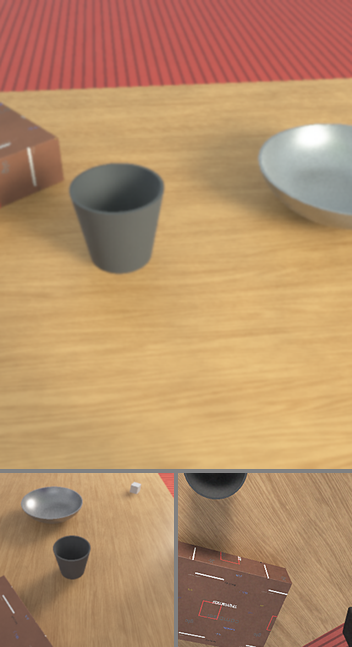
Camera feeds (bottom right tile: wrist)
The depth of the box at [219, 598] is 47.8 cm.
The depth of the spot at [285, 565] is 53.2 cm.
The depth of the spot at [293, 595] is 56.6 cm.
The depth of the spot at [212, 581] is 46.1 cm.
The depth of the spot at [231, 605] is 48.8 cm.
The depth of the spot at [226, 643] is 52.5 cm.
